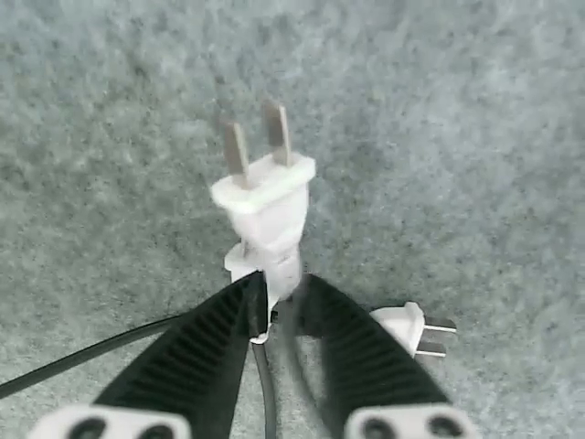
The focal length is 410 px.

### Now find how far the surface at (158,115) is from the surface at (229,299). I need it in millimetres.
around 69 millimetres

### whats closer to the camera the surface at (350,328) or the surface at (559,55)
the surface at (350,328)

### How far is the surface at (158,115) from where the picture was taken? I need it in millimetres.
around 138 millimetres

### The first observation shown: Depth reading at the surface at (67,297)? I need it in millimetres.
around 169 millimetres

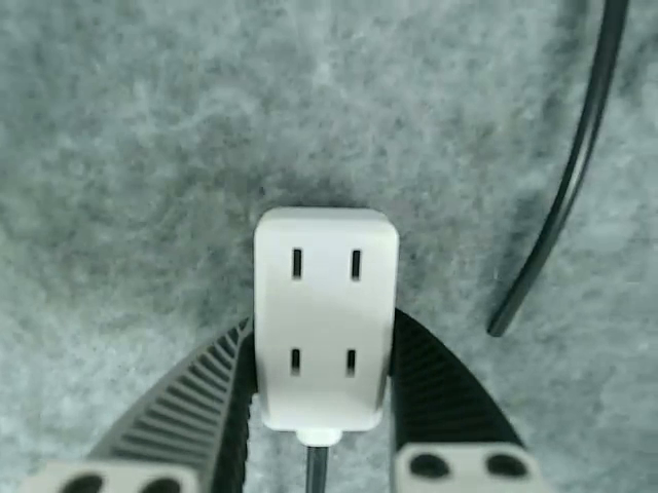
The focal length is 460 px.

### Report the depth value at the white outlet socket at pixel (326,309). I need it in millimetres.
around 99 millimetres

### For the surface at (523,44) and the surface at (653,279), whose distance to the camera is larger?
the surface at (653,279)

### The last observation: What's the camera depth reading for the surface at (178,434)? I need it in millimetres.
around 82 millimetres

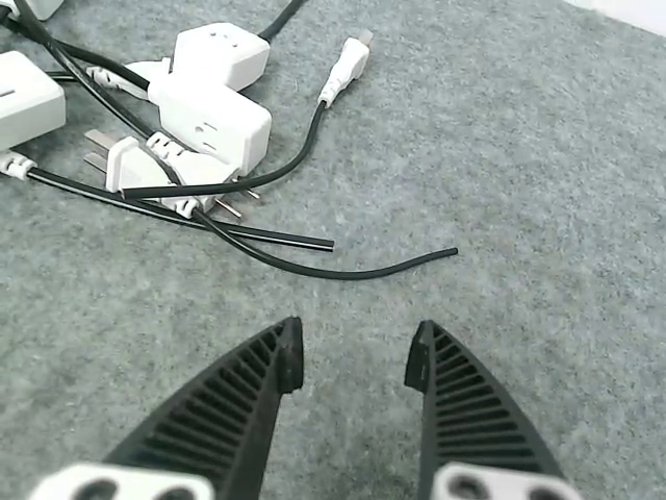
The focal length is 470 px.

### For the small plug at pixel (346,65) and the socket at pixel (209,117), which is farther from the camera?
the small plug

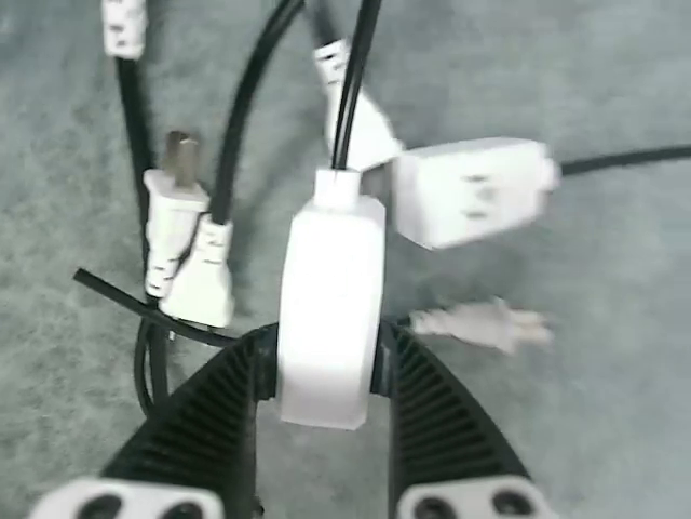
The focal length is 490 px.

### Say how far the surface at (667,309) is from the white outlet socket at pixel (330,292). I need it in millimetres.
around 193 millimetres

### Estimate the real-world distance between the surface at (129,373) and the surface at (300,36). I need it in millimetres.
around 134 millimetres

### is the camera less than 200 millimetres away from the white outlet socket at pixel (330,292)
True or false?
true

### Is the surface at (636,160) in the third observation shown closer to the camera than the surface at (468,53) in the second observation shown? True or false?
false

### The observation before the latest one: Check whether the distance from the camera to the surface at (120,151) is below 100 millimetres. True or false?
false

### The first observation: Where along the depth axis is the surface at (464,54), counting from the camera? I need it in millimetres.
around 131 millimetres

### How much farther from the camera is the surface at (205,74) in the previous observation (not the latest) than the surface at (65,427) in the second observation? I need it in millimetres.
81 millimetres

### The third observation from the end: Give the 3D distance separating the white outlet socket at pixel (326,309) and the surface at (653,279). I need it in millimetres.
around 99 millimetres

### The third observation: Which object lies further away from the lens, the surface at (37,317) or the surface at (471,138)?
the surface at (471,138)

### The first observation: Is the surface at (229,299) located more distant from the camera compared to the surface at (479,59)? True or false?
false

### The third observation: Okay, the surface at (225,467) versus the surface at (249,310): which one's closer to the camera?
the surface at (225,467)

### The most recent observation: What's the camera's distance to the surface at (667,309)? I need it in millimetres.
around 233 millimetres

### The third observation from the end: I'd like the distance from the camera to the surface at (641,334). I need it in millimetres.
around 141 millimetres

